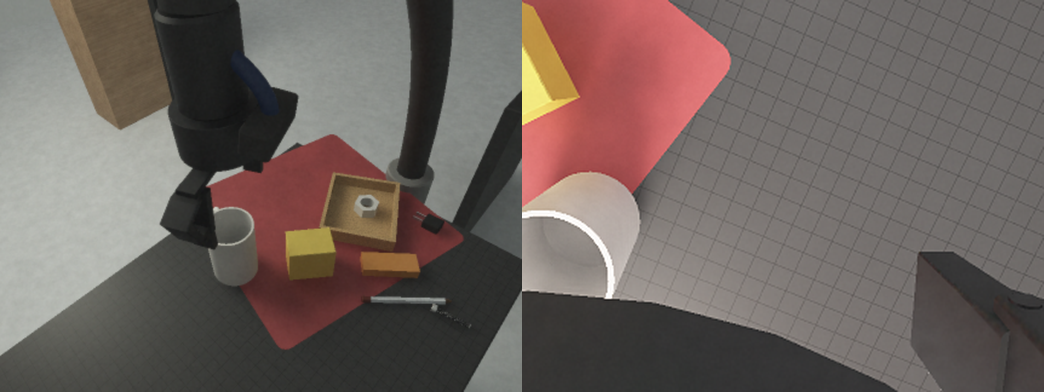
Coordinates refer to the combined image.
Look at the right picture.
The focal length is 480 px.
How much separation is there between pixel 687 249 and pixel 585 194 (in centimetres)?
10.5

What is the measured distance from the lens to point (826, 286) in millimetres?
392

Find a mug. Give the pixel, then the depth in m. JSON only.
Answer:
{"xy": [561, 242], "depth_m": 0.345}

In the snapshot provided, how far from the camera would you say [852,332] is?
1.330ft

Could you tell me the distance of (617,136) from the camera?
0.338 meters

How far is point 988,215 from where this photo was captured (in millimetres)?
400

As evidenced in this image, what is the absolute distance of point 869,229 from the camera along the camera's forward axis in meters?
0.387

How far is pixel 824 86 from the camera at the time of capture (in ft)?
1.164

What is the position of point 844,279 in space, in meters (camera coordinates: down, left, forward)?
(0.064, -0.045, 0.394)

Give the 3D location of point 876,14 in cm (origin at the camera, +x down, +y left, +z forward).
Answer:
(-13.2, -6.7, 34.9)

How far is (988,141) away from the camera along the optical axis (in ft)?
1.264

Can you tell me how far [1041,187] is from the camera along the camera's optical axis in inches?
15.79
